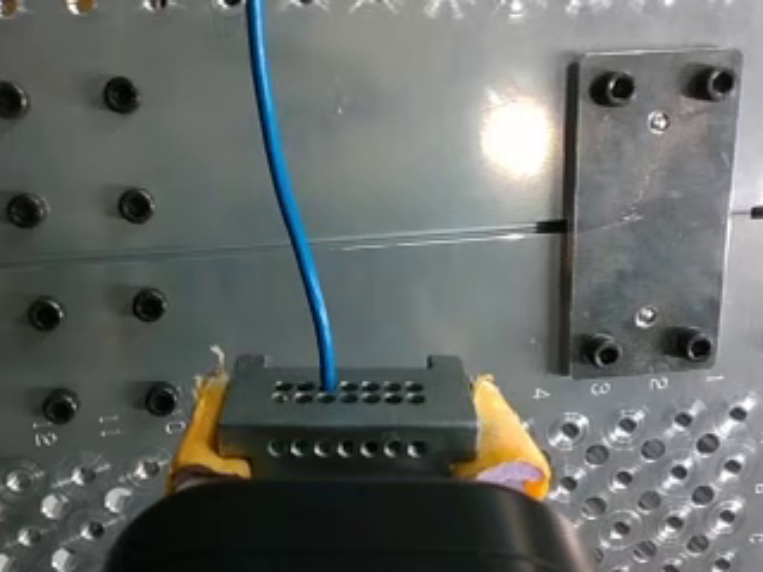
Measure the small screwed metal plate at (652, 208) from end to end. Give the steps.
True span ~ 10.0 cm
Opposite edges: (638, 376), (656, 50)
Apparent span = sqrt((656 - 638)**2 + (376 - 50)**2) = 326 px
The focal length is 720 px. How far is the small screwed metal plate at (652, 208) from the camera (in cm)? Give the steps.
Distance = focal length * true span / apparent span = 720 * 10.0 / 326 = 22.1 cm
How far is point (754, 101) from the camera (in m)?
0.220
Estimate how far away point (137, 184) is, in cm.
20.8
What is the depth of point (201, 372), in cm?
22.5
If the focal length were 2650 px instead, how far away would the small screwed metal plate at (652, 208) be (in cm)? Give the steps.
Distance = focal length * true span / apparent span = 2650 * 10.0 / 326 = 81.3 cm
